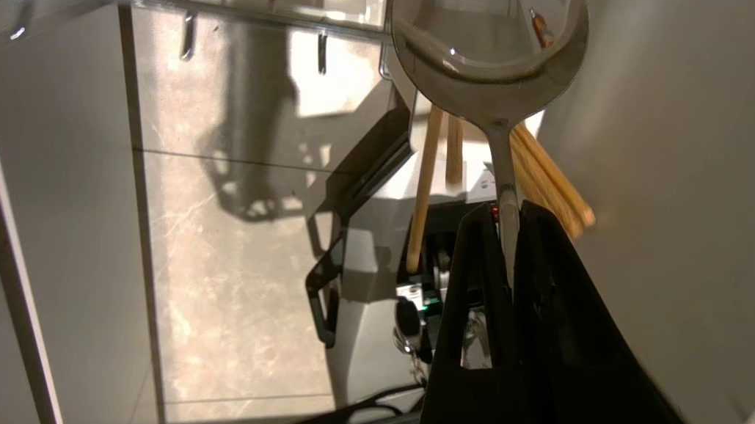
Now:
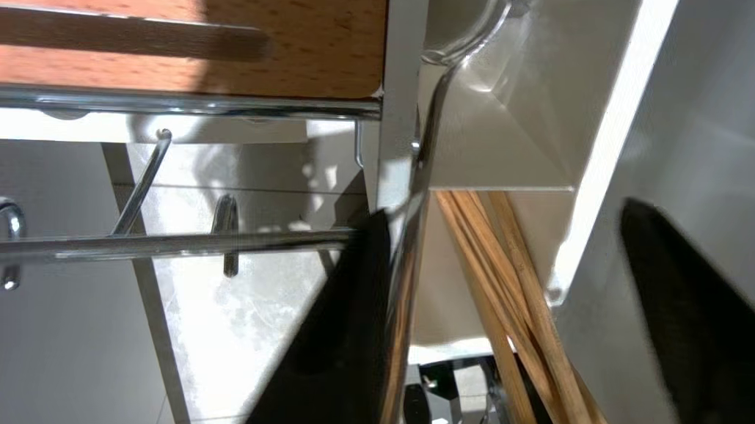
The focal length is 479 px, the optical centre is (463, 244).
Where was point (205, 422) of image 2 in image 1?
[179, 405]
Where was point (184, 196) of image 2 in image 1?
[187, 164]
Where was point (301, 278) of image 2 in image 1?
[289, 254]
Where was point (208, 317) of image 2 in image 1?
[196, 289]
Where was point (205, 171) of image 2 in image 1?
[210, 142]
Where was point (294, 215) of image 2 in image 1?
[288, 189]
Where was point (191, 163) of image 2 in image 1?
[198, 134]
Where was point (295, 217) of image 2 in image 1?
[288, 191]
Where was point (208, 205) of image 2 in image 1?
[208, 175]
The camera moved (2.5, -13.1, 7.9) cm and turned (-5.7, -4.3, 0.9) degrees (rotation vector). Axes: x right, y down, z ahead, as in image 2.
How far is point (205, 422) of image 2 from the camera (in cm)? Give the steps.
Same point in image 1: (179, 405)
Lens distortion: small
Without the rotation = (179, 405) rotated by (5.7, 4.3, -0.9) degrees = (234, 352)
Shift in y = 352 - 422 = -70 px
Pixels from centre = 352 - 244 = 108 px
Depth = (focal length * move down - pixels from centre * move ahead) / shift = (479 * (-13.1) - 108 * 7.9) / (-70) = (-6274.9 - 853.2) / (-70) = -7128.1 / (-70) = 101.8 cm
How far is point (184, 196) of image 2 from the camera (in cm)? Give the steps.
Same point in image 1: (187, 164)
Lens distortion: small
Without the rotation = (187, 164) rotated by (5.7, 4.3, -0.9) degrees = (226, 122)
Shift in y = 122 - 196 = -74 px
Pixels from centre = 122 - 244 = -122 px
Depth = (focal length * move down - pixels from centre * move ahead) / shift = (479 * (-13.1) - (-122) * 7.9) / (-74) = (-6274.9 - (-963.8)) / (-74) = -5311.1 / (-74) = 71.8 cm
